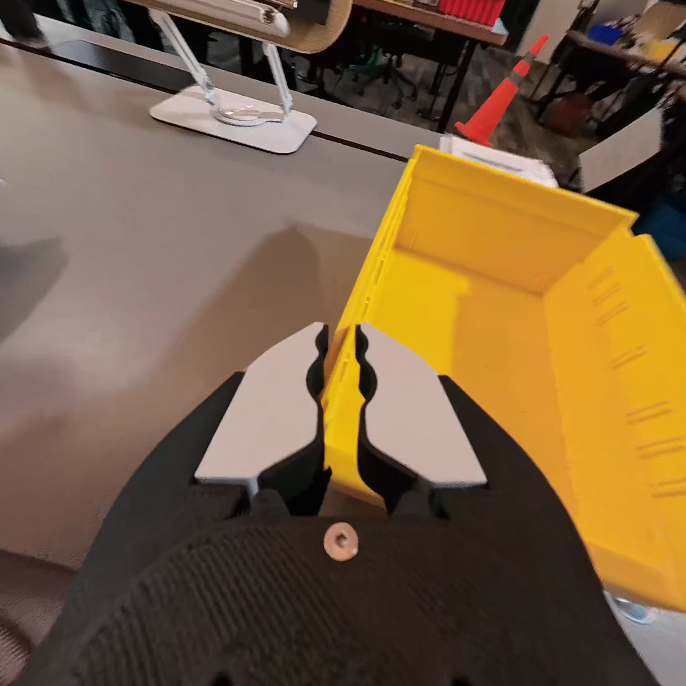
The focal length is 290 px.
depth offset the spot at [620, 122] relative to the spot at [625, 583]: 3032 mm
depth offset the spot at [633, 394] relative to the spot at [413, 633]: 155 mm
depth offset the spot at [603, 135] relative to the spot at [264, 419]: 3206 mm
depth to the spot at [33, 129]: 359 mm
straight-line distance the spot at [413, 633] to the spot at [625, 583]: 172 mm
